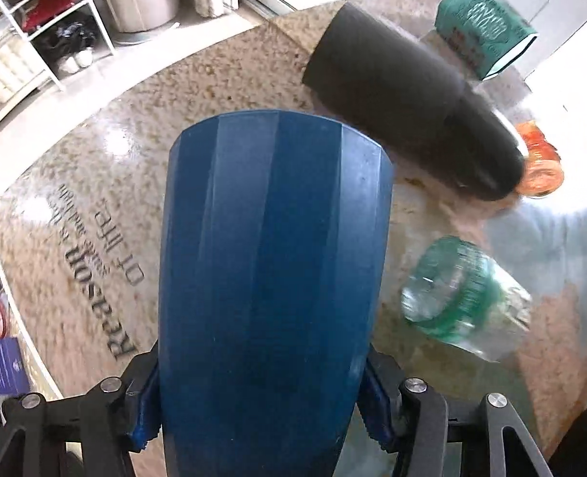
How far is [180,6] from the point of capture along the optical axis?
3.608 ft

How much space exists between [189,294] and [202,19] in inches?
62.90

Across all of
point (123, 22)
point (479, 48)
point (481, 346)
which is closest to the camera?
point (481, 346)

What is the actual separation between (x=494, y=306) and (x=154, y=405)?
172 mm

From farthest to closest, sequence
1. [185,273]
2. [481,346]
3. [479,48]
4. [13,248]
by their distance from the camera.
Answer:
[479,48] → [13,248] → [481,346] → [185,273]

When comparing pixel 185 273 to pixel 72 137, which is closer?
pixel 185 273

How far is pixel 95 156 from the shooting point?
199 mm

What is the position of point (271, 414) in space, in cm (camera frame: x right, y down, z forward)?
(-0.5, 4.4, 6.5)

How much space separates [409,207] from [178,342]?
0.691 ft

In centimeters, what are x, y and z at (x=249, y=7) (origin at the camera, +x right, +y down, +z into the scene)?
(-19.8, -121.5, 119.6)

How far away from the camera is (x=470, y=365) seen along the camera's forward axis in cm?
21.3

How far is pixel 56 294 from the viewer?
173 mm

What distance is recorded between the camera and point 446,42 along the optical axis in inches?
10.74

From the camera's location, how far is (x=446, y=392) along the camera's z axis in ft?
0.68

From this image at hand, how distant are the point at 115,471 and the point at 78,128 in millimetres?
268

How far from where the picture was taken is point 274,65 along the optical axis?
0.781ft

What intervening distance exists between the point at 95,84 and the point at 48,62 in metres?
0.33

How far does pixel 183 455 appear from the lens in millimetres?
68

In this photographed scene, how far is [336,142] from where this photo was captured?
0.207ft

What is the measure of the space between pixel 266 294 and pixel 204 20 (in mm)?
1598

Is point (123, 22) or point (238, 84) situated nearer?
point (238, 84)

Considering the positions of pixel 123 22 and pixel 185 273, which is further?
pixel 123 22

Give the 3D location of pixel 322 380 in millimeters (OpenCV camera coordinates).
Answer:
(8, 35, 68)
